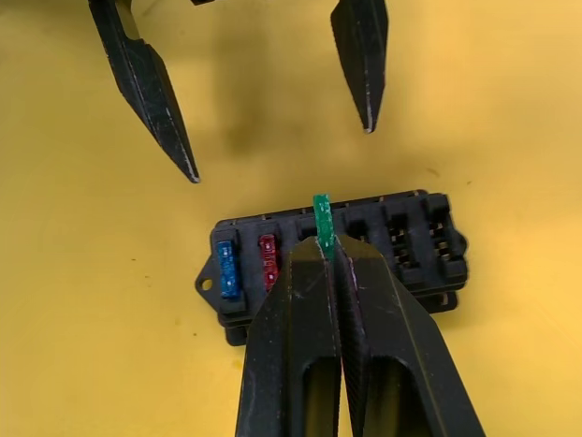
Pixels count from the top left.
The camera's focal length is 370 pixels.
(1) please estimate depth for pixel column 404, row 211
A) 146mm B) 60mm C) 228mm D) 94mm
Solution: A
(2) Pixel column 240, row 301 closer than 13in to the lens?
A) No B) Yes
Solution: B
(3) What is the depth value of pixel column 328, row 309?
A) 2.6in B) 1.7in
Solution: A
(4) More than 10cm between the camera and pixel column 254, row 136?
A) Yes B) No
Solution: A
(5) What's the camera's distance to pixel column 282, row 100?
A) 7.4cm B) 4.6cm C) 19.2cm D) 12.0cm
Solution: C
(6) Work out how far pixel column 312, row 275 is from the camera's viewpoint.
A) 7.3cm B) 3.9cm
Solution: A
